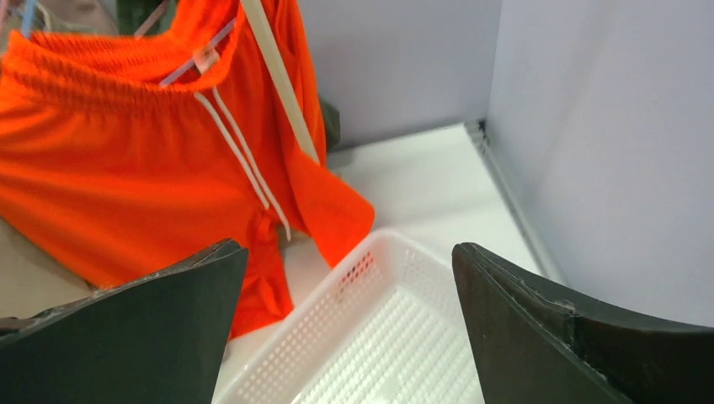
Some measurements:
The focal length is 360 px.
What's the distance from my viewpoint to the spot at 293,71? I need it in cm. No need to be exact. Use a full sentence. The spot at 293,71 lies at roughly 47 cm from the camera.
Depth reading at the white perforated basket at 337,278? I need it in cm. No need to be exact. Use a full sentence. The white perforated basket at 337,278 appears at a camera distance of 51 cm.
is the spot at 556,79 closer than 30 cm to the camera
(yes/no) No
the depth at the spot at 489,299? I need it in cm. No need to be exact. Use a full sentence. Measured from the camera, the spot at 489,299 is 11 cm away.
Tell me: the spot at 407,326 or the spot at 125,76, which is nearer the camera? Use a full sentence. The nearer to the camera, of the spot at 407,326 and the spot at 125,76, is the spot at 125,76.
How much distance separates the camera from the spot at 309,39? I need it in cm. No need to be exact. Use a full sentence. From the lens, the spot at 309,39 is about 63 cm away.
